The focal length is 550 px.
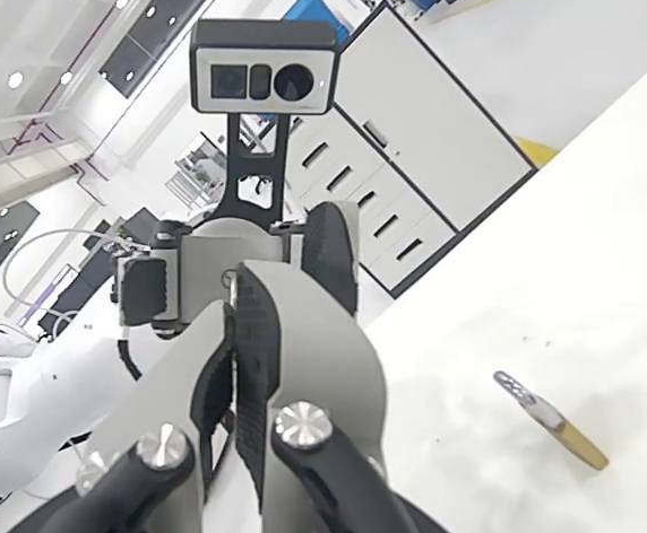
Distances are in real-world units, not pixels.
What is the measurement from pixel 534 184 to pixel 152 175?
5.810m

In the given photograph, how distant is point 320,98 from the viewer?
26.2 cm

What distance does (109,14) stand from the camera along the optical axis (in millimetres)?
6135

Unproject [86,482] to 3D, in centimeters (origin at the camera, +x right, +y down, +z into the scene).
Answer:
(-3.4, 3.2, 7.3)

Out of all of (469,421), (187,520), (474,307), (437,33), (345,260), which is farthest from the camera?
(437,33)

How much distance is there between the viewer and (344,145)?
2.328 metres

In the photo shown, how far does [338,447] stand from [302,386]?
1.3cm

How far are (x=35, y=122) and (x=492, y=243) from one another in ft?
22.421

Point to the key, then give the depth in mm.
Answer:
(553, 418), 296 mm

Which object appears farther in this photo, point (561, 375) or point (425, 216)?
point (425, 216)

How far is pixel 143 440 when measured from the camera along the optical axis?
0.269ft

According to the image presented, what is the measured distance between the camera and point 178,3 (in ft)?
20.443

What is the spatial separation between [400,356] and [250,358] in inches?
17.72

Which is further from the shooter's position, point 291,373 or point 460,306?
point 460,306

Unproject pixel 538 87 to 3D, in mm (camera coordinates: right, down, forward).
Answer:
(1196, -1006, 3328)

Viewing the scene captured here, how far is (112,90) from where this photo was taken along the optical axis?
20.221 feet

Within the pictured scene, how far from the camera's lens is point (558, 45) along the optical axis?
3574 mm

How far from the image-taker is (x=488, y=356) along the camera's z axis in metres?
0.441
